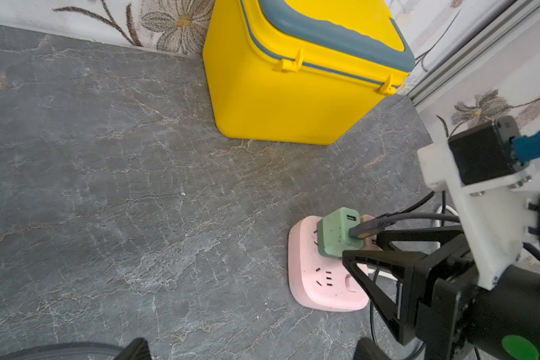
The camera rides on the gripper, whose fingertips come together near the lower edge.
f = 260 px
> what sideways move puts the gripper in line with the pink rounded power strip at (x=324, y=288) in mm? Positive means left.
-82
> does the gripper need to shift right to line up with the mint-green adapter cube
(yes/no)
yes
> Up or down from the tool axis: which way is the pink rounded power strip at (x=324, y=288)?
down
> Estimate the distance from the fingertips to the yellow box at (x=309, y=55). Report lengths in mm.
241
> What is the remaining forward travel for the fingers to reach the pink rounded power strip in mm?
151
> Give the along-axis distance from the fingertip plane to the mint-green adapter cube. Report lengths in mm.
167
